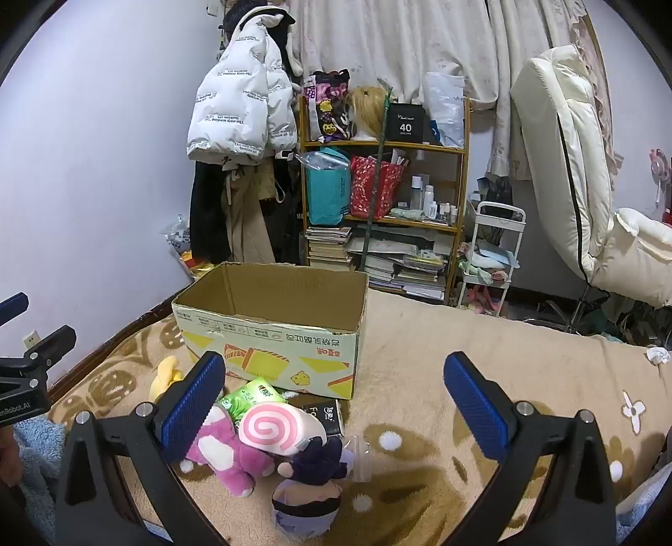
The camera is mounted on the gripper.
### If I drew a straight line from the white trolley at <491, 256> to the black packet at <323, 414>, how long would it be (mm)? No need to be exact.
897

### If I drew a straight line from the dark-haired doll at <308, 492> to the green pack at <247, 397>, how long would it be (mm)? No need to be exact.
143

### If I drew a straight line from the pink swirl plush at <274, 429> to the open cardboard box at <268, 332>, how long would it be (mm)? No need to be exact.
103

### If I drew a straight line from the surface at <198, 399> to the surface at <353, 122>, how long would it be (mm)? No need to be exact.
1189

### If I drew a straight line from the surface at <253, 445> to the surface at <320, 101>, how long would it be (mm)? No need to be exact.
1091

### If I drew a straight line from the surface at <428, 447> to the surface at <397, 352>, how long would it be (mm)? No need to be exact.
166

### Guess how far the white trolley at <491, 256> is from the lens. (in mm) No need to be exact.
868

